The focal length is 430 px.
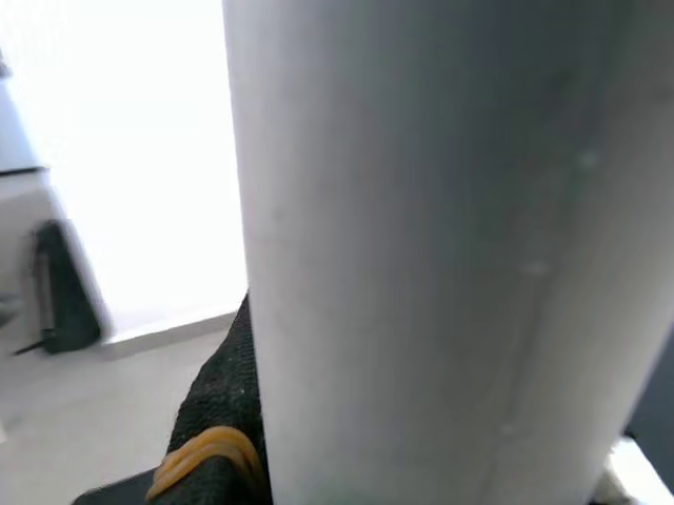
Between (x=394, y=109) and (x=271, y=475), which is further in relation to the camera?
(x=271, y=475)

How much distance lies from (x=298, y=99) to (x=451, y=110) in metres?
0.016

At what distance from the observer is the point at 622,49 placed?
0.039 metres

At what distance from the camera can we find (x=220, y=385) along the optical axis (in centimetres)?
6.5

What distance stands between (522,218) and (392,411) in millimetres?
30

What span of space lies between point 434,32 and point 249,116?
0.89 inches

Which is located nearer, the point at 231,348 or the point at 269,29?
the point at 269,29

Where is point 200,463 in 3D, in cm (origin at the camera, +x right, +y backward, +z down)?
(-1.8, -5.9, 2.9)

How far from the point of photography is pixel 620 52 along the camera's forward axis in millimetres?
39

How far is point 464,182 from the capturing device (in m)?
0.044

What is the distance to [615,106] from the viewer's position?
41 millimetres

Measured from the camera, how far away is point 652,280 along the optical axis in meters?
0.051

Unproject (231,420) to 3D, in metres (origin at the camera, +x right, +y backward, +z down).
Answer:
(-0.015, -0.063, 0.025)

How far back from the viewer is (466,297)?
49mm

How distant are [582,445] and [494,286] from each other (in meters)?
0.033

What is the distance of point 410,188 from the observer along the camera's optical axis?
0.045 m

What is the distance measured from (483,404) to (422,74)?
41 millimetres

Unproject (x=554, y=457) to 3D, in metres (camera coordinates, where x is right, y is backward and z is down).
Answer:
(0.031, -0.060, 0.029)

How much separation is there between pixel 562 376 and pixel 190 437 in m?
0.051

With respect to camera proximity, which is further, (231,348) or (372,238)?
(231,348)

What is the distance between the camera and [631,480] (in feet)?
0.209
